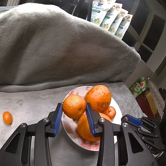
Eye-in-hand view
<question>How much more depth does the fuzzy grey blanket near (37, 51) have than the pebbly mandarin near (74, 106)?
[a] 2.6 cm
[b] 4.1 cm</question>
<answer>[a]</answer>
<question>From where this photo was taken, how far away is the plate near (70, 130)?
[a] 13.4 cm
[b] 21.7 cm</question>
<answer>[a]</answer>
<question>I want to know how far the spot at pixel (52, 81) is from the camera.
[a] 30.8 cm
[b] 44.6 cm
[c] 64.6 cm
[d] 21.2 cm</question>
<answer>[d]</answer>
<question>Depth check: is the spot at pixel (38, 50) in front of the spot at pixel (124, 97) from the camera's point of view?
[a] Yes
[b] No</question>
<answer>[a]</answer>
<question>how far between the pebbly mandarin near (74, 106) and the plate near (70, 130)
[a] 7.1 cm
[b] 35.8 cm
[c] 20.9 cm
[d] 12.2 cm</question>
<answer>[a]</answer>
